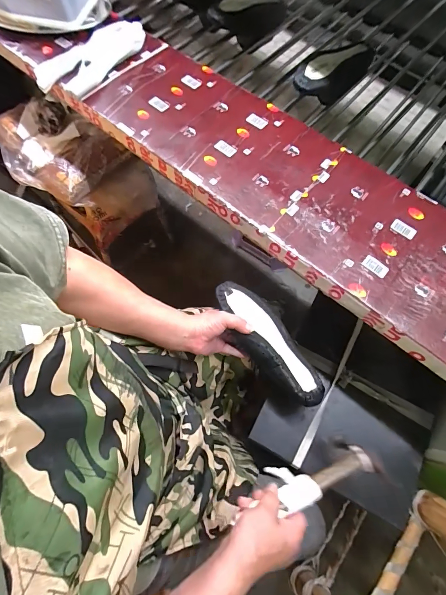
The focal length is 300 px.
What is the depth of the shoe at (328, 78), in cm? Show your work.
Edge pixels: (303, 95), (363, 43)
Physical size parallel to the image plane ≈ 17.0 cm
Size in the image = √((363 − 303)² + (95 − 43)²) = 79 px
Distance = focal length × physical size / size in the image = 300 × 17.0 / 79 = 64.6 cm
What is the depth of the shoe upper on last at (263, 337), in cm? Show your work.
Edge pixels: (215, 294), (324, 392)
Physical size parallel to the image plane ≈ 28.0 cm
Size in the image = √((324 − 215)² + (392 − 294)²) = 147 px
Distance = focal length × physical size / size in the image = 300 × 28.0 / 147 = 57.1 cm
